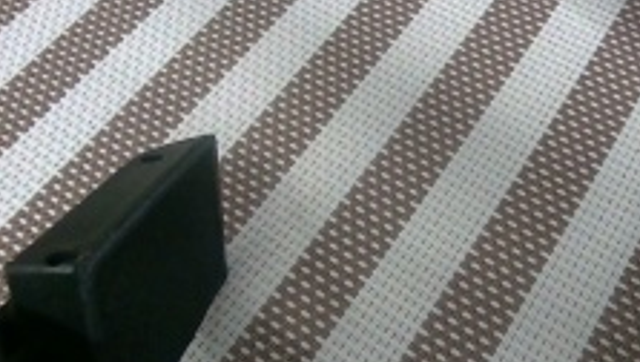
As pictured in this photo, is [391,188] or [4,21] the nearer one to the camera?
[391,188]

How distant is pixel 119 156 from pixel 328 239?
41mm

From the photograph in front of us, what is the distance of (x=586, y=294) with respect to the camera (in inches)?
3.73

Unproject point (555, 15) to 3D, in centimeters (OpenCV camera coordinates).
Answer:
(4.7, -3.3, 11.8)

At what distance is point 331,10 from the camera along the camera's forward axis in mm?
125

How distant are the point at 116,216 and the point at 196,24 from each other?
6.8cm

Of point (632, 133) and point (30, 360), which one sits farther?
point (632, 133)

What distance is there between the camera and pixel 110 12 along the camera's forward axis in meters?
0.132

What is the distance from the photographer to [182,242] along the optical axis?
0.264 ft

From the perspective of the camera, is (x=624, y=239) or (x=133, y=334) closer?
(x=133, y=334)

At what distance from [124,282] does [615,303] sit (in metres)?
0.071

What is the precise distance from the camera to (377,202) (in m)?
0.106

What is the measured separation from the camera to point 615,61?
112 mm

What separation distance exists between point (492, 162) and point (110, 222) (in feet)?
0.212

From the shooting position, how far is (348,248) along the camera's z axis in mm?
104

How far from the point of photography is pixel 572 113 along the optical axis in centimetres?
10.8

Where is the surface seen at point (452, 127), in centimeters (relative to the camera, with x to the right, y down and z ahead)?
(2.4, -1.0, 11.0)
